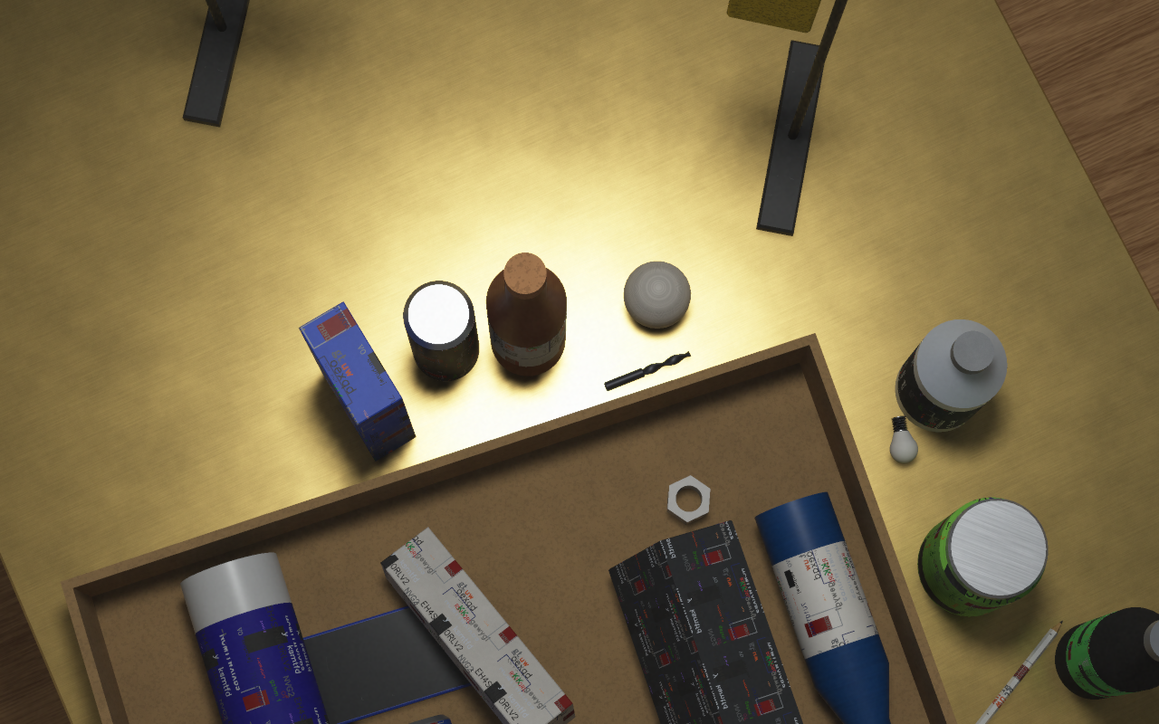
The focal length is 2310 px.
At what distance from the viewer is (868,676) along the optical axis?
1.733m

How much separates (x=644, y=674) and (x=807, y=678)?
0.130 m

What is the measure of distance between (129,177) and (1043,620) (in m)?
0.808

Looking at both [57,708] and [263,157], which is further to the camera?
[57,708]

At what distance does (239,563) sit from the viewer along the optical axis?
67.94 inches

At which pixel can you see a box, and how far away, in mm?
(359, 380), 1652 mm

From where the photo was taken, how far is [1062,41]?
2.611 m

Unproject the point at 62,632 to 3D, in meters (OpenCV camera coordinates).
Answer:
(-0.402, 0.210, 1.791)

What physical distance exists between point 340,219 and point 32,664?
844 mm

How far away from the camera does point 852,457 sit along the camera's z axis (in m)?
1.749

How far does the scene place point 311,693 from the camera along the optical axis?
1726mm

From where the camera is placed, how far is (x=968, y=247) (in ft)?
6.100

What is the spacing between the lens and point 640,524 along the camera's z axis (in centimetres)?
181.0

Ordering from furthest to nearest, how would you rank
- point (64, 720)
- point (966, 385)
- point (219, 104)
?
point (64, 720)
point (219, 104)
point (966, 385)

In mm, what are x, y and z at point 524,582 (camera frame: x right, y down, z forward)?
(-43, 172, 1800)

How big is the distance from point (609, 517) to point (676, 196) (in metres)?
0.267

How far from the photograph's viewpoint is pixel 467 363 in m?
1.794
